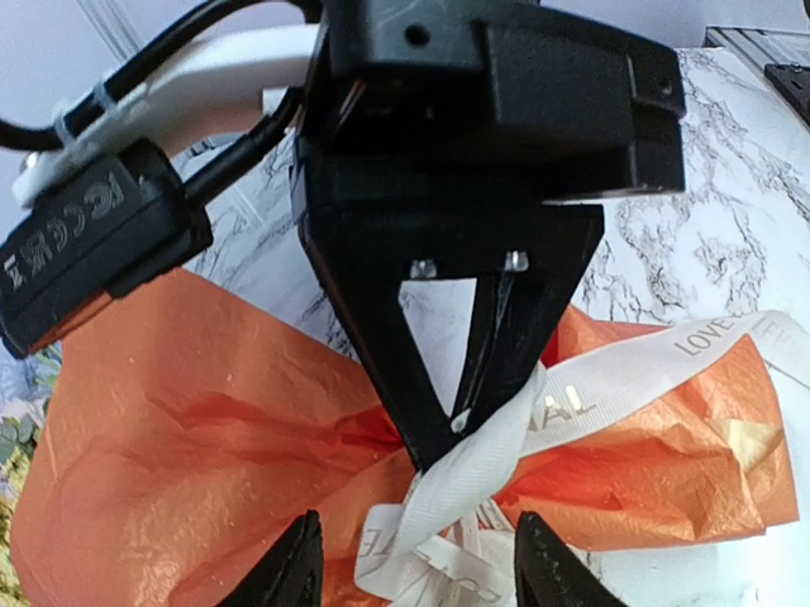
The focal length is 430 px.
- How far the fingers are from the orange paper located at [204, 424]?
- roughly 0.142 m
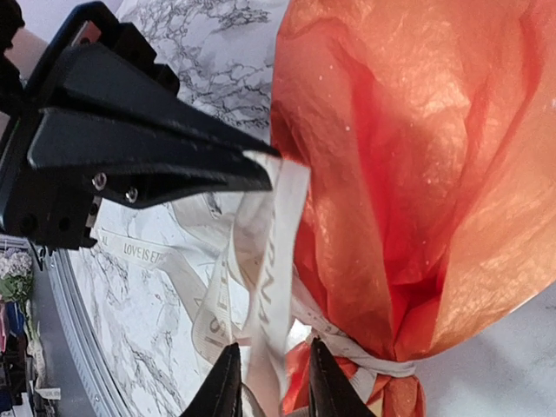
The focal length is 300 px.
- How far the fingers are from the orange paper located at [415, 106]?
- roughly 0.109 m
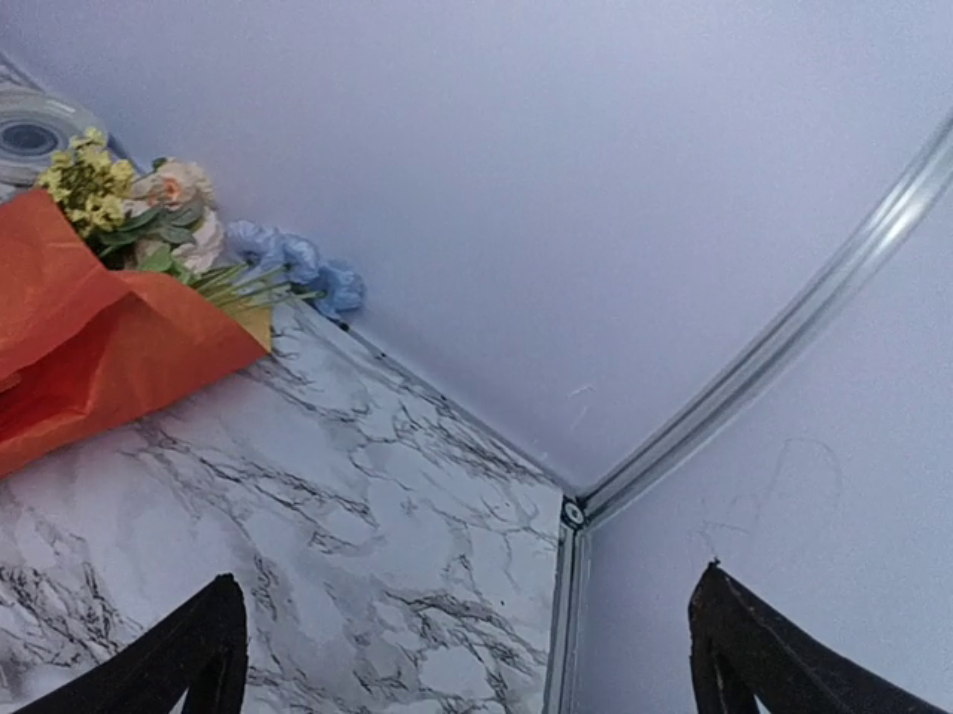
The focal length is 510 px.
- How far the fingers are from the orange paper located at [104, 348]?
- roughly 0.212 m
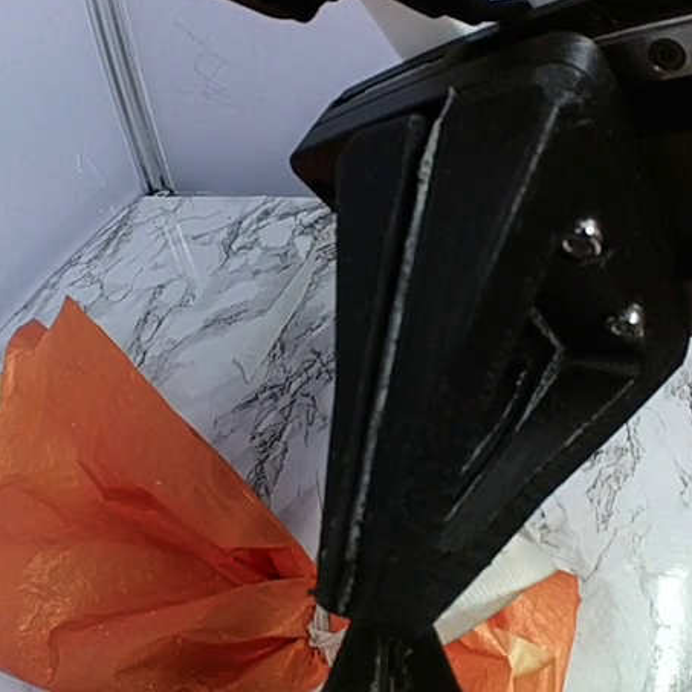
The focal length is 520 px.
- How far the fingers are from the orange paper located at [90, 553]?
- roughly 0.220 m
